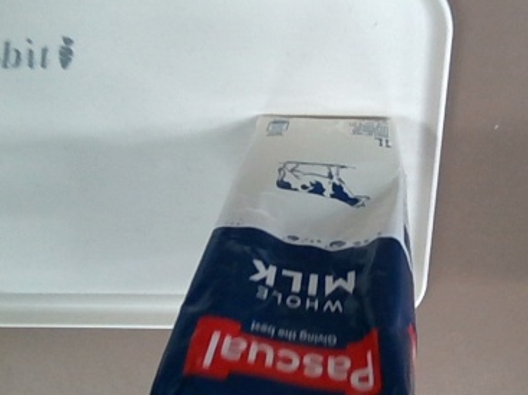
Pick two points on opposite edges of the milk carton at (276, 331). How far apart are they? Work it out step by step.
True span ≈ 7.1 cm
Endpoints: (173, 331), (415, 331)
Span in the image = 415 − 173 = 242 px
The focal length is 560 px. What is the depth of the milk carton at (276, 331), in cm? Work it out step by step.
Depth = focal length × true span / span in the image = 560 × 7.1 / 242 = 16.4 cm
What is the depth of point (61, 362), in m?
0.398
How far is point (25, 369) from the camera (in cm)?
40.1
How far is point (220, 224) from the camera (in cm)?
20.2
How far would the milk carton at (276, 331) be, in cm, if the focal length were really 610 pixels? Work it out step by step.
Depth = focal length × true span / span in the image = 610 × 7.1 / 242 = 17.9 cm
